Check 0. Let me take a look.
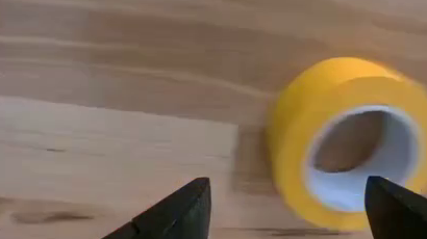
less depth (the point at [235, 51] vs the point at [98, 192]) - the point at [235, 51]
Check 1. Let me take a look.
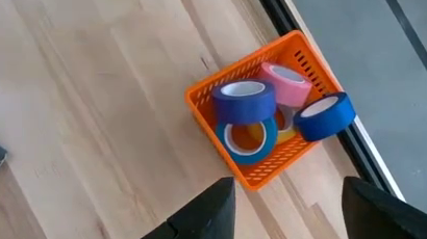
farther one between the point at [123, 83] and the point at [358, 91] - the point at [358, 91]
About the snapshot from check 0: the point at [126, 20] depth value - 4.8 inches
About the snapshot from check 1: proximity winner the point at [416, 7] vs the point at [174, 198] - the point at [174, 198]
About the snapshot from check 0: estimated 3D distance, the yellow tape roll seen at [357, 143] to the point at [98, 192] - 4.4 inches
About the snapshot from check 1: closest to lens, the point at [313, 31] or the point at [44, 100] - the point at [44, 100]
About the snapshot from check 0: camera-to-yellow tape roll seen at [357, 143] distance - 5.3 inches
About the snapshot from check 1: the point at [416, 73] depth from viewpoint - 62.5 inches
